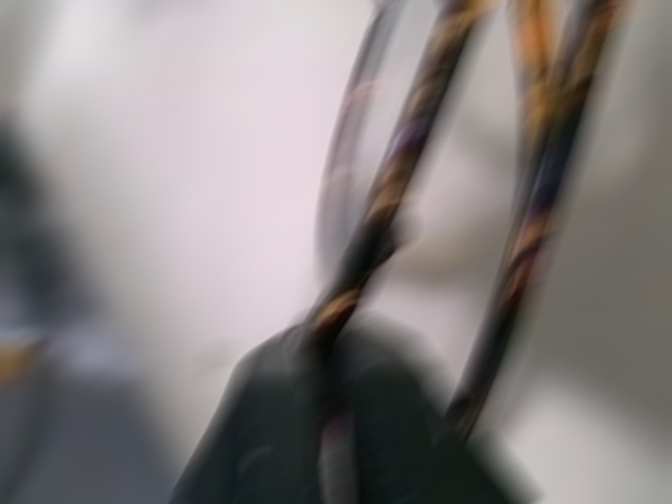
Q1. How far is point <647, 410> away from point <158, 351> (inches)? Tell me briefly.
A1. Just about 5.6 inches.

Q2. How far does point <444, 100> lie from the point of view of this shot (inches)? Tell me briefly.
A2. Somewhere near 3.1 inches.

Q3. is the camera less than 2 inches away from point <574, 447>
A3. no

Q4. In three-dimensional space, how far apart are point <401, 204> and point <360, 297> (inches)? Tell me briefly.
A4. Somewhere around 0.5 inches.

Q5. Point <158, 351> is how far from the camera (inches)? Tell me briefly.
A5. Roughly 8.3 inches from the viewpoint.

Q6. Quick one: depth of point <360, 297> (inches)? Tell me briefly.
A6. Somewhere near 3.4 inches.

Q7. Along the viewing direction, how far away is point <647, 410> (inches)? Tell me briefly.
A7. 4.4 inches or so.

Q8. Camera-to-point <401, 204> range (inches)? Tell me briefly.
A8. Around 3.3 inches.

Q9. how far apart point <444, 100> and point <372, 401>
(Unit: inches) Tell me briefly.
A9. Just about 1.3 inches.

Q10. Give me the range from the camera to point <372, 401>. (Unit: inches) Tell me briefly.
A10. Somewhere near 2.9 inches.

